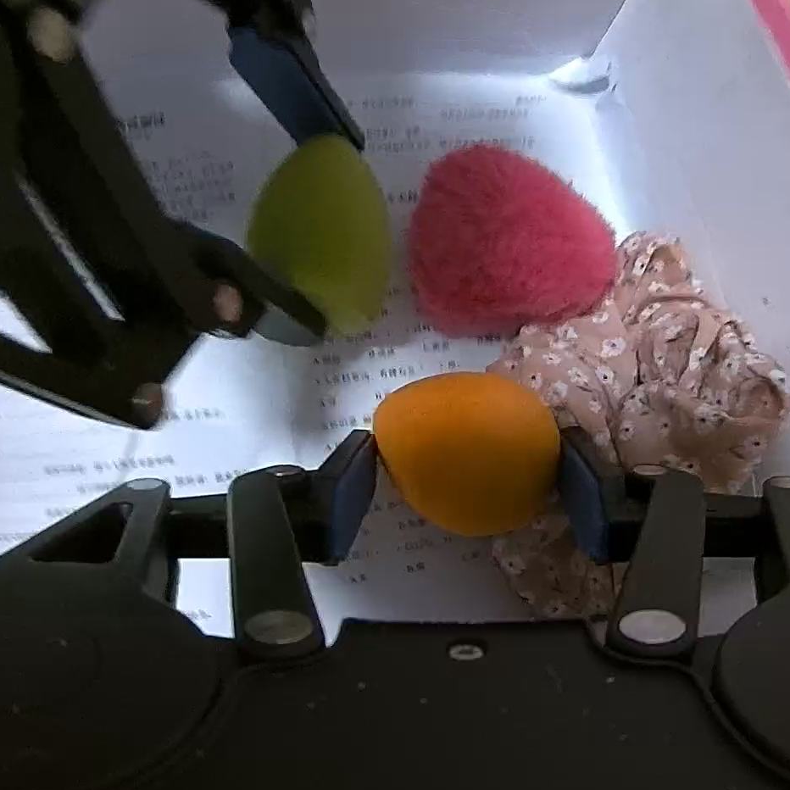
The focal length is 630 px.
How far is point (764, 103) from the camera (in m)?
0.16
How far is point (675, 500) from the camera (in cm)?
9.1
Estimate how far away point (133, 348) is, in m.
0.10
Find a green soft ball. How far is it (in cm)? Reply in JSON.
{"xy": [319, 218], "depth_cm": 15.6}
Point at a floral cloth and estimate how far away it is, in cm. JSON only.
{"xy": [659, 375], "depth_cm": 16.5}
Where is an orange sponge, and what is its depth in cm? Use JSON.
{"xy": [465, 443], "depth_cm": 13.1}
